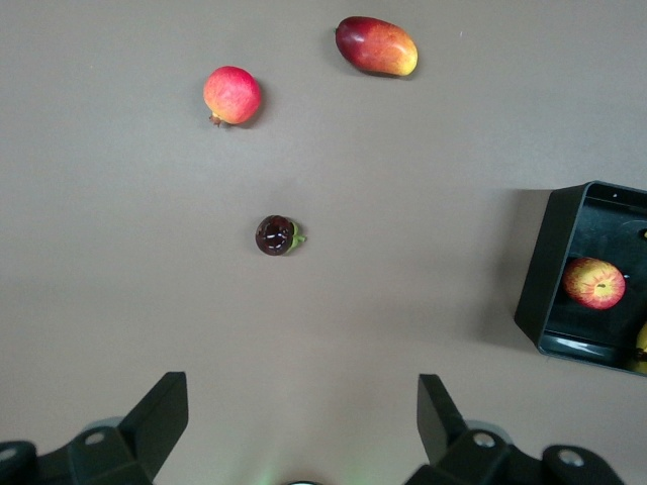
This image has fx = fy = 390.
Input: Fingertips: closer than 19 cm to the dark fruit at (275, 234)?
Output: no
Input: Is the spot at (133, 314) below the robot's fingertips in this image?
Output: no
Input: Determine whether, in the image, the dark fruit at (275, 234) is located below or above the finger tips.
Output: above
